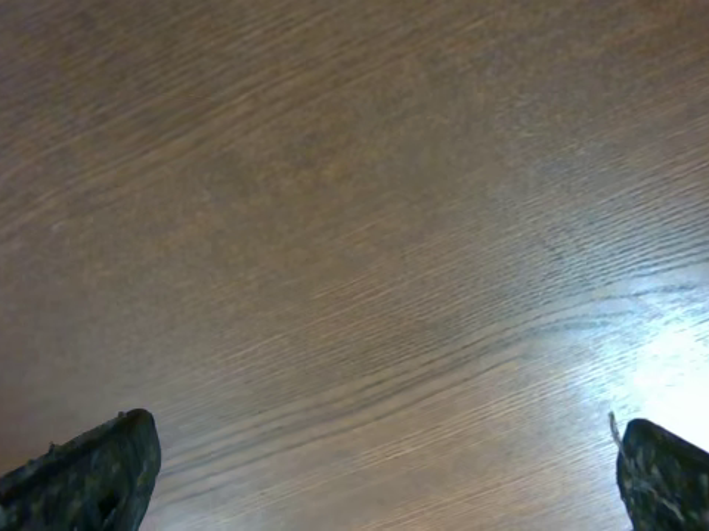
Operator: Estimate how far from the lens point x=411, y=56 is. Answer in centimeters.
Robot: 22.6 cm
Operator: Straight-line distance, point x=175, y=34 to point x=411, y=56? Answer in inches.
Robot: 4.4 in
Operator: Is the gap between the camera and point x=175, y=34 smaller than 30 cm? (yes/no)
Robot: Yes
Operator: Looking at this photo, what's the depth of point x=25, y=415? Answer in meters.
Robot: 0.286 m
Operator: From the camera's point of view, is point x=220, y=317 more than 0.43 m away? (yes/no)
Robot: No
